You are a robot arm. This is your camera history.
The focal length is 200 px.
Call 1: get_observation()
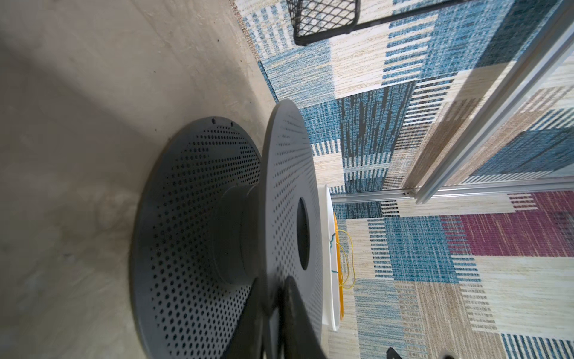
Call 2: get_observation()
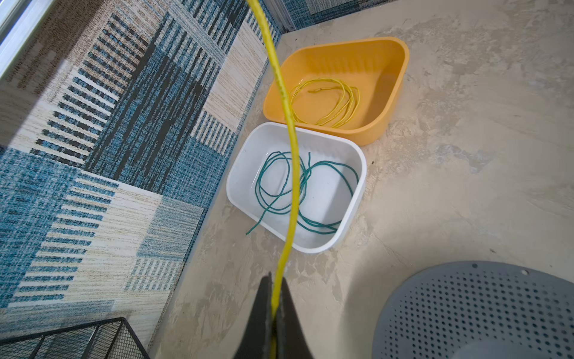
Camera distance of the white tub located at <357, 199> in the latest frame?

approx. 0.271 m

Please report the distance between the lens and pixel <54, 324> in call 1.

approx. 0.071 m

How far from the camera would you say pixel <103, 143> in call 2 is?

approx. 0.360 m

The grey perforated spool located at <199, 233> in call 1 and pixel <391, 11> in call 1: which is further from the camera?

pixel <391, 11> in call 1

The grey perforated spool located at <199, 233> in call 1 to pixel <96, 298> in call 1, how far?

approx. 0.061 m

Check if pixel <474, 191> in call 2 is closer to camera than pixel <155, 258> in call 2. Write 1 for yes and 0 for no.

1

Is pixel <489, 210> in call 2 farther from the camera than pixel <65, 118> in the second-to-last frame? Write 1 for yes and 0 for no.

1

